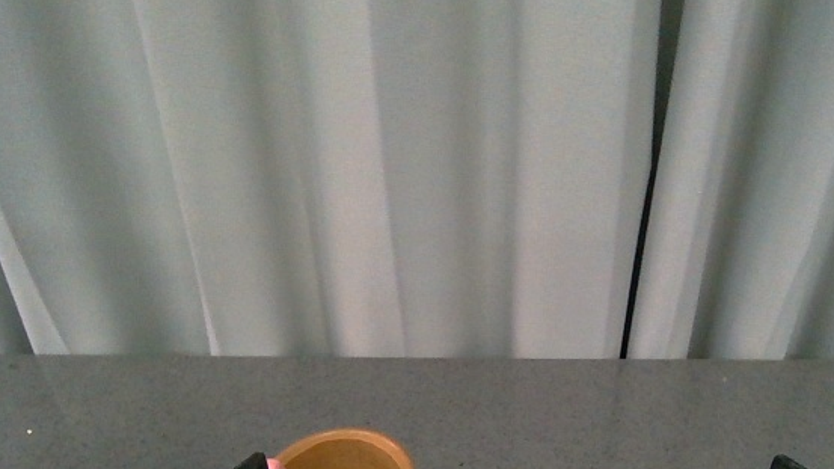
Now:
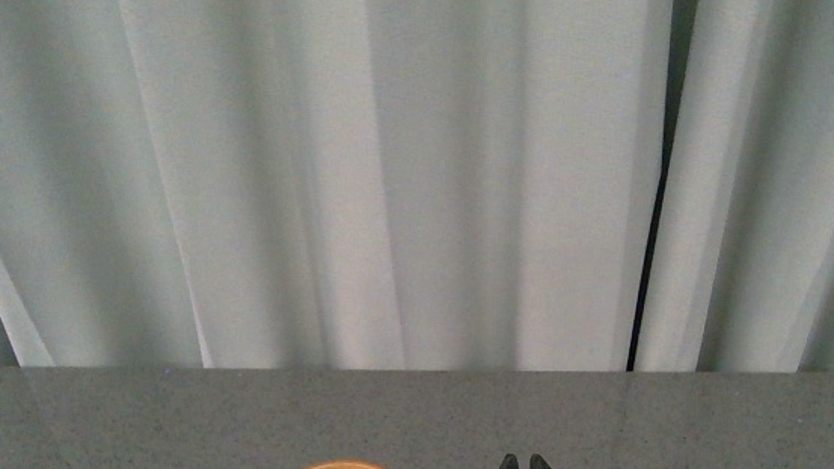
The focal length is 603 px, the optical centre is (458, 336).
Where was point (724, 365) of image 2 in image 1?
[714, 353]
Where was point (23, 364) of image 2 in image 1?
[38, 352]
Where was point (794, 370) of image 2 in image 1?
[780, 357]
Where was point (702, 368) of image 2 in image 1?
[692, 356]
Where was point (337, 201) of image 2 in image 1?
[340, 193]
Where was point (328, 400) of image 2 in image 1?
[331, 385]
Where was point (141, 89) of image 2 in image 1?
[154, 86]
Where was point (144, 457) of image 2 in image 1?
[155, 438]
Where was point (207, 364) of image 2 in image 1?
[214, 352]
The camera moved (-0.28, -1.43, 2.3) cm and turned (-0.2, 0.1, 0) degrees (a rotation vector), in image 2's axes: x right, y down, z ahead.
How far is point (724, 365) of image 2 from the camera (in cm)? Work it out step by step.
Match in image 1: (714, 353)
Lens distortion: small
Corrected for the turn = (714, 353) rotated by (0.2, -0.1, 0) degrees = (713, 351)
Shift in y = 351 - 365 = -14 px
Pixels from centre = 351 - 336 = 15 px
Depth = (focal length * move down - pixels from centre * move ahead) / shift = (603 * (-1.43) - 15 * 2.3) / (-14) = (-862.29 - 34.5) / (-14) = -896.79 / (-14) = 64.1 cm
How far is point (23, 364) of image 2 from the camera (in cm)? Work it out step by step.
Match in image 1: (38, 352)
Lens distortion: small
Corrected for the turn = (38, 352) rotated by (0.2, -0.1, 0) degrees = (36, 350)
Shift in y = 350 - 364 = -14 px
Pixels from centre = 350 - 336 = 14 px
Depth = (focal length * move down - pixels from centre * move ahead) / shift = (603 * (-1.43) - 14 * 2.3) / (-14) = (-862.29 - 32.2) / (-14) = -894.49 / (-14) = 63.9 cm
